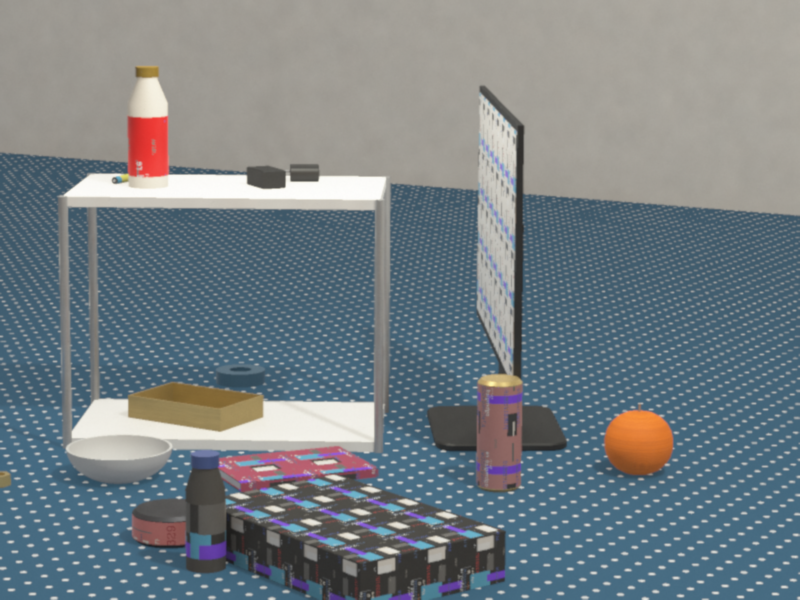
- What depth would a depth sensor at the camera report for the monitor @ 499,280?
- 9.6 ft
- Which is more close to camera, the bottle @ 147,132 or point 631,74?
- the bottle @ 147,132
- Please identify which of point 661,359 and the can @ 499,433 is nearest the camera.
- the can @ 499,433
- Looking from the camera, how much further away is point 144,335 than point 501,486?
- 3.1 ft
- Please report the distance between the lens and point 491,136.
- 9.9 ft
